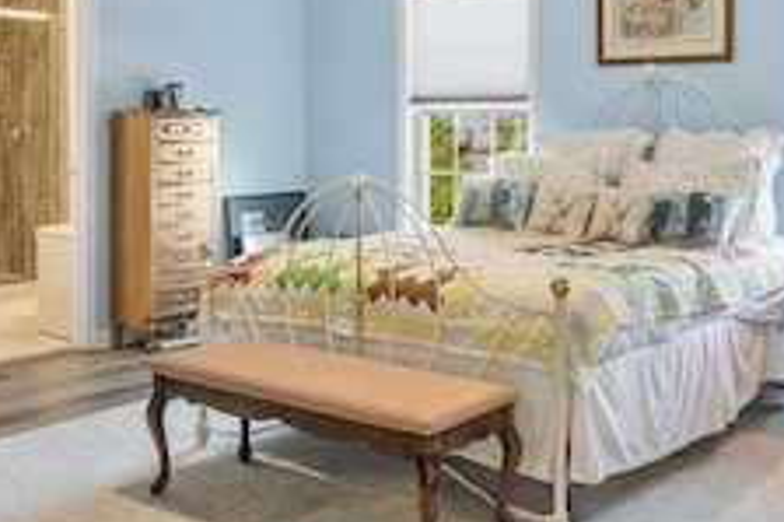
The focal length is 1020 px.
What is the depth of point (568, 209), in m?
4.914
